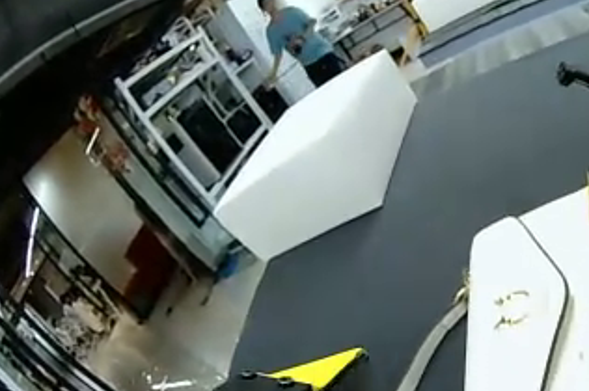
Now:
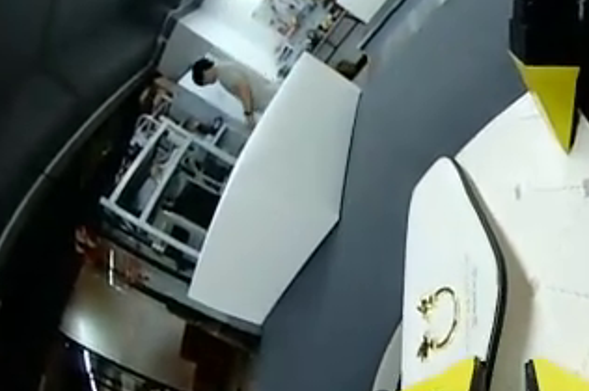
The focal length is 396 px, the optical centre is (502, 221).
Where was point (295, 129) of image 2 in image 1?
[364, 117]
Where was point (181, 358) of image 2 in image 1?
[125, 257]
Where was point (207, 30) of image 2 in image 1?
out of view
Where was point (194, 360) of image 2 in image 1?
[136, 264]
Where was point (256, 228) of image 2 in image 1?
[307, 184]
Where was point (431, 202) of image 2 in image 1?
[498, 230]
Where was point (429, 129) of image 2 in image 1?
[482, 168]
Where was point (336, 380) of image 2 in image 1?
[351, 327]
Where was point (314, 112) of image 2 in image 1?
[380, 107]
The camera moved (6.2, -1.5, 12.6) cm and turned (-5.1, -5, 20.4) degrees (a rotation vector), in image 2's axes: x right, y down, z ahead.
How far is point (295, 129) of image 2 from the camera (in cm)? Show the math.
Same point in image 1: (364, 117)
Lens distortion: too large to triangulate
Depth by eye ≈ 50.2 cm
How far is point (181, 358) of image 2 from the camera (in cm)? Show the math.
Same point in image 1: (125, 257)
Lens distortion: too large to triangulate
Depth by eye ≈ 295.8 cm
